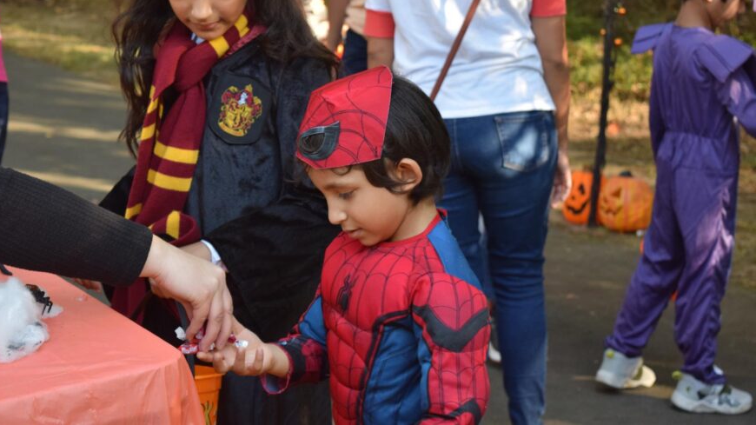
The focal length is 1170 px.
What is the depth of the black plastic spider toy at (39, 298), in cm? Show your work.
Edges: (28, 283), (49, 317)
Actual size ≈ 7.7 cm
Size in pixels = √((49 - 28)² + (317 - 283)²) = 40 px
Distance = focal length × actual size / size in pixels = 1170 × 7.7 / 40 = 225.2 cm
